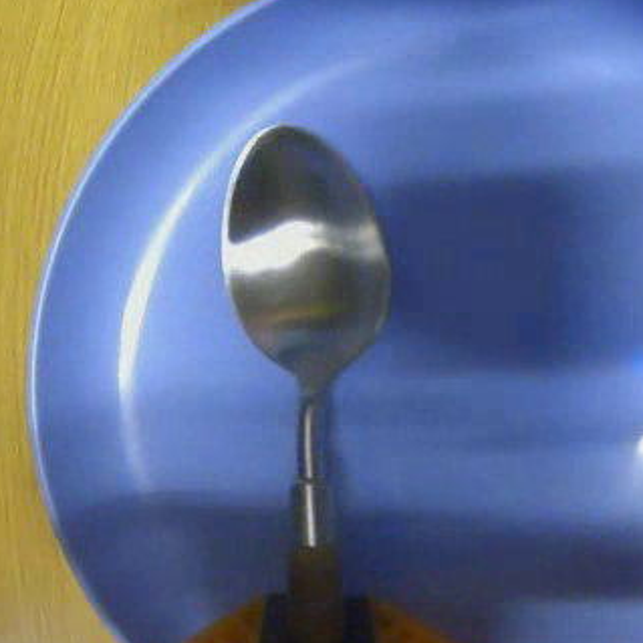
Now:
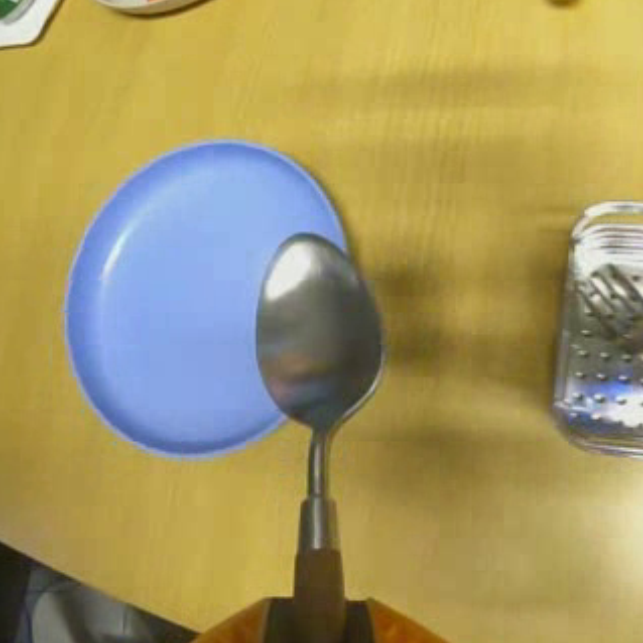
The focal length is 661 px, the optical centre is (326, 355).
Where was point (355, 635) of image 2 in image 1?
on the gripper
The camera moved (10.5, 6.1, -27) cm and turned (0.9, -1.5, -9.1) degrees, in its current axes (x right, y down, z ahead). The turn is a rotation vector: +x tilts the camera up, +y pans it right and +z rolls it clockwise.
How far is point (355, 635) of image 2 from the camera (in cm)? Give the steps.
Same point in image 1: it moves with the camera, so can't triangulate
Depth ≈ 11.9 cm
